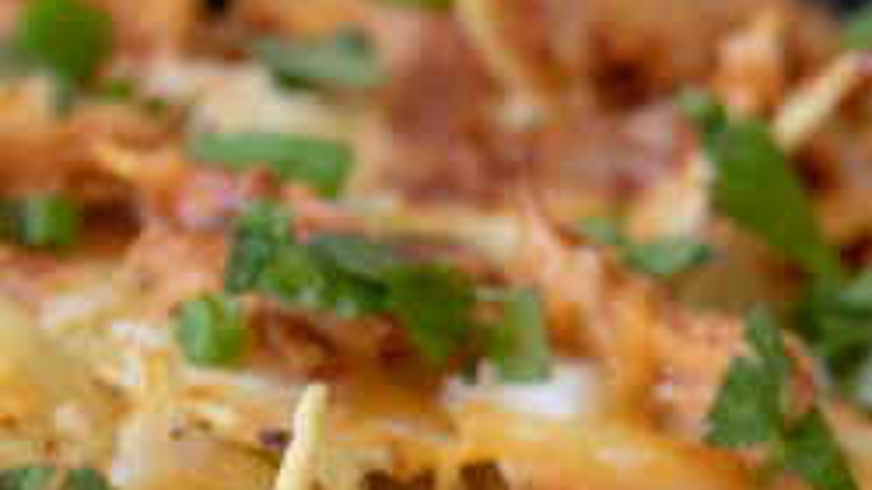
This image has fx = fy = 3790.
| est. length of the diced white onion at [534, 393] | 15 mm. |
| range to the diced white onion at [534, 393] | 360 mm. |
